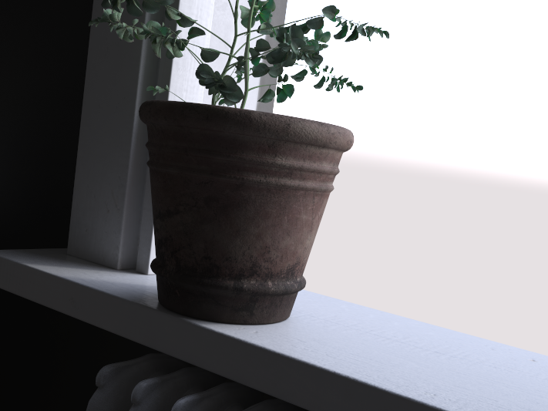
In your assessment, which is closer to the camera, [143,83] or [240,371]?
[240,371]

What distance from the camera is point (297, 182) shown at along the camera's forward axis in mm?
1084

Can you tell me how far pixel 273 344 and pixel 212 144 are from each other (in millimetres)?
317

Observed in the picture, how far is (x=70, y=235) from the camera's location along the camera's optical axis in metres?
1.55

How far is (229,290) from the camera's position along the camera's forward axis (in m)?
1.09

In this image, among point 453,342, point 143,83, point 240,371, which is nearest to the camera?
point 240,371

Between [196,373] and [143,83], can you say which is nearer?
[196,373]

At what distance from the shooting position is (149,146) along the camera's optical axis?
1.14 meters

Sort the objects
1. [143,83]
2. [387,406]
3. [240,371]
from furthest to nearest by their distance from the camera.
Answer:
[143,83] > [240,371] > [387,406]

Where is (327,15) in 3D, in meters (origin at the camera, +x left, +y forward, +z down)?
(-0.09, 1.11, -0.31)

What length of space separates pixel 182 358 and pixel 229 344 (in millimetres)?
108

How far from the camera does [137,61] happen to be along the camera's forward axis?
143 cm

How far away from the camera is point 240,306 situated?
1.11 meters

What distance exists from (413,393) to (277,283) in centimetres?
33

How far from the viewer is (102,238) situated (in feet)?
4.86

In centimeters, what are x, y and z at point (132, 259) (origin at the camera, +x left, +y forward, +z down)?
(30, 148, 12)

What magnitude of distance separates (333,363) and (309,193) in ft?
0.93

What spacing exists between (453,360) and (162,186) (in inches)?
21.4

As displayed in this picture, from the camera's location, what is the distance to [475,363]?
1.06m

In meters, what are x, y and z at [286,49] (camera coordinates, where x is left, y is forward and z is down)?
(-0.02, 1.02, -0.23)

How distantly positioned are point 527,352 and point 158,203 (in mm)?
690

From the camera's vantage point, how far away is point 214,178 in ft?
3.47

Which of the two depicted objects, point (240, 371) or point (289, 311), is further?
point (289, 311)
